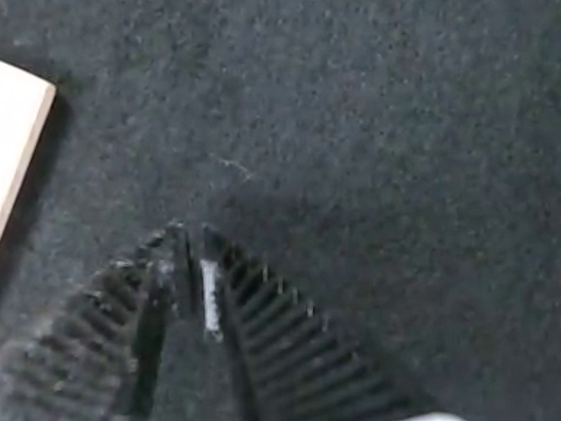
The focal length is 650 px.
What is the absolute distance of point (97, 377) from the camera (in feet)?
0.30

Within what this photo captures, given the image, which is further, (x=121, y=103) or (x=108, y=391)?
(x=121, y=103)

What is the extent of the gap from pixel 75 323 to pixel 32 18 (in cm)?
6.2

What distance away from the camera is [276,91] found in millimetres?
134

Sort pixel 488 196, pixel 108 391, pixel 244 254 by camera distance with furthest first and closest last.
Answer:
1. pixel 488 196
2. pixel 244 254
3. pixel 108 391

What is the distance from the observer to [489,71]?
0.14 meters

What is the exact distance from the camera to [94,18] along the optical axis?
0.13 metres

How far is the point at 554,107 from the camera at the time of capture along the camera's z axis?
14.5 cm

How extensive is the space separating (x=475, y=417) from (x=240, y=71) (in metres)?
0.09

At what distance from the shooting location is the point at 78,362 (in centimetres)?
9.4

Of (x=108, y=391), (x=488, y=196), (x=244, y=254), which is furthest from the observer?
(x=488, y=196)

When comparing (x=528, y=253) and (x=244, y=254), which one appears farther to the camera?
(x=528, y=253)

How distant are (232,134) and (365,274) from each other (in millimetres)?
42

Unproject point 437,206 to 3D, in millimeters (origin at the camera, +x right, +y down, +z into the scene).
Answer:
(34, -1, 144)

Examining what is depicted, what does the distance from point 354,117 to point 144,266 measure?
5.4 centimetres

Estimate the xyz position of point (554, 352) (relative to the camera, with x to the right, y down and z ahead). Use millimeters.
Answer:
(61, 31, 154)

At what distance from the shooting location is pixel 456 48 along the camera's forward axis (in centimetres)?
13.9

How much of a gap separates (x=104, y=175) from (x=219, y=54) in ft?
0.11

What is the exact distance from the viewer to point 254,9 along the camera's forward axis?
131mm

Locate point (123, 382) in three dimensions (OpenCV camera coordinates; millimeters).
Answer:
(-21, 23, 91)

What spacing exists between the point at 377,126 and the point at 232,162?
31mm

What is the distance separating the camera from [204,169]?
0.14m
